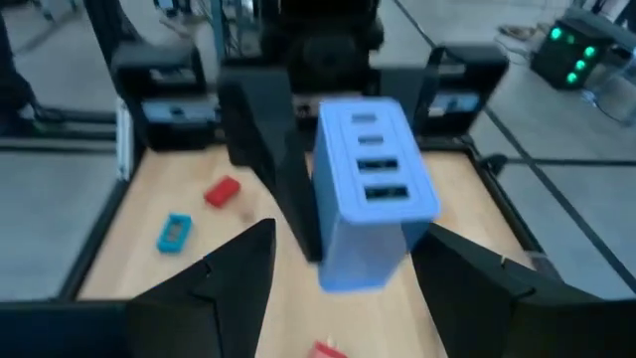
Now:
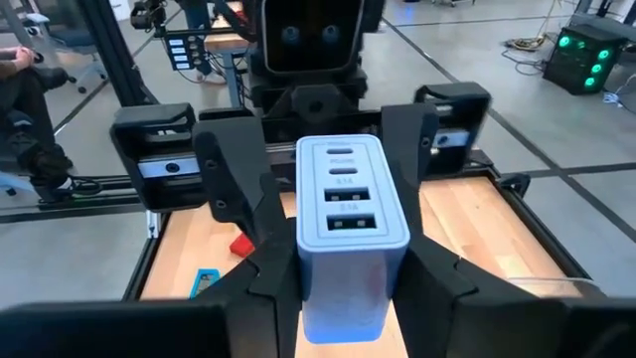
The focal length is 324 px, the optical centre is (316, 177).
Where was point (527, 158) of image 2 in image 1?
[502, 144]
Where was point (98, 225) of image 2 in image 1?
[63, 161]
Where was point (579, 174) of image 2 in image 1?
[546, 165]
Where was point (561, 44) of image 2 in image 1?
[552, 36]
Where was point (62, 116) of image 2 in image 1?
[22, 40]
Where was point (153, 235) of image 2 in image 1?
[123, 177]
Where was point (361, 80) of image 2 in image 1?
moved
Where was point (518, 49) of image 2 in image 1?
[510, 36]
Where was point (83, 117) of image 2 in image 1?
[49, 47]
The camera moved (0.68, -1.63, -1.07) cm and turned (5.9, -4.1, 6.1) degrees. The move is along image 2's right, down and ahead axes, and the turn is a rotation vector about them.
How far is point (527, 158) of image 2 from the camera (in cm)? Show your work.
Same point in image 1: (502, 144)
Lens distortion: small
Corrected for the turn = (502, 144) rotated by (-5.9, 4.1, -6.1) degrees = (529, 155)
Shift in y = 155 − 158 = -3 px, too small to triangulate
Depth by eye ≈ 220.9 cm
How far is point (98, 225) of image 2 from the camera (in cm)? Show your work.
Same point in image 1: (63, 161)
Lens distortion: small
Corrected for the turn = (63, 161) rotated by (-5.9, 4.1, -6.1) degrees = (99, 219)
Shift in y = 219 − 225 = -6 px, too small to triangulate
Depth by eye ≈ 77.6 cm
